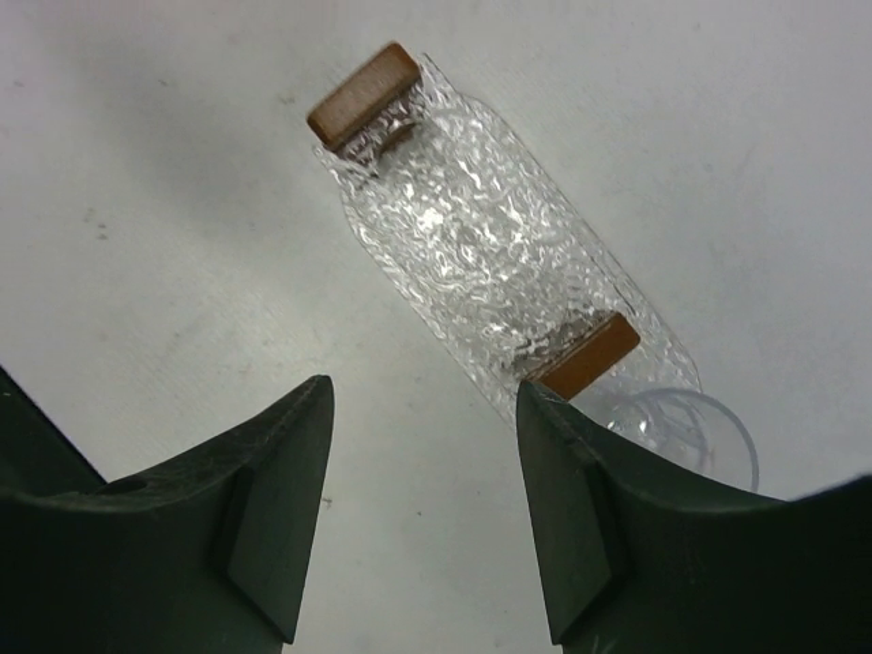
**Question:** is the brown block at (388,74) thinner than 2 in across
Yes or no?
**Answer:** Yes.

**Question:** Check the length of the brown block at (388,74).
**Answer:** 2 in end to end.

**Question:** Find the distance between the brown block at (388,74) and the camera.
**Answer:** About 10 in.

